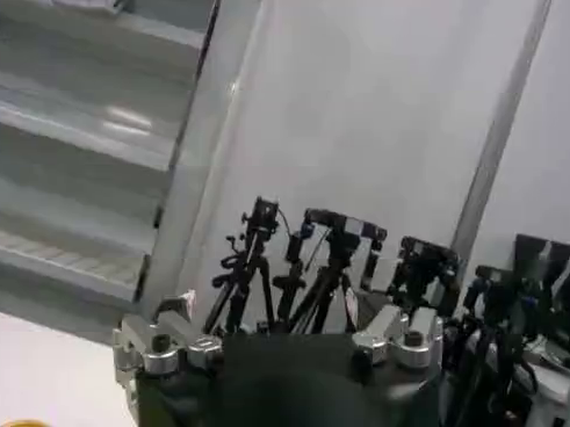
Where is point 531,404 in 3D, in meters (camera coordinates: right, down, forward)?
(0.726, 0.564, 1.152)

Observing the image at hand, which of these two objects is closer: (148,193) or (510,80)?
(148,193)

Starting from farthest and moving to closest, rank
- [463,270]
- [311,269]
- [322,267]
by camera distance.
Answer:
[463,270] → [311,269] → [322,267]

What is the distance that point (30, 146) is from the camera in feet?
4.419

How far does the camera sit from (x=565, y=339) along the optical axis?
1.275 meters

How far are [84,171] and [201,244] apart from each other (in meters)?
0.506

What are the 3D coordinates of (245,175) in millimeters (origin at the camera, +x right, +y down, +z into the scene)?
(-162, -152, 1561)

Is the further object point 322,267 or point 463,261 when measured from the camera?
point 463,261

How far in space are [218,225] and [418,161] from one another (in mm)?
863

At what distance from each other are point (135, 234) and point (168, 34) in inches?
27.55

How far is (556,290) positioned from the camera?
1.332 meters

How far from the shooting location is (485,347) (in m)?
1.177

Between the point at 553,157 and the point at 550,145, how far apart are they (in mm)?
49

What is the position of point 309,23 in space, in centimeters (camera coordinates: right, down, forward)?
(9.5, -75.5, 154.7)

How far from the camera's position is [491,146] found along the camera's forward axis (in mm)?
1617

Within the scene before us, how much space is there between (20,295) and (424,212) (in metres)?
1.605

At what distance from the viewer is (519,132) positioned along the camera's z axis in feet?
5.348

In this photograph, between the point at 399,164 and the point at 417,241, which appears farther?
the point at 399,164

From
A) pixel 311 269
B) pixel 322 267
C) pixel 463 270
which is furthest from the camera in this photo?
pixel 463 270

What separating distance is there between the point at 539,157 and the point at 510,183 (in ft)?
0.522

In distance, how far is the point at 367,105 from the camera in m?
1.588

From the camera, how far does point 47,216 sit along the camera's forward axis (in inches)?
53.38

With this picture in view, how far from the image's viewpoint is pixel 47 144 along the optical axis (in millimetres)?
1350
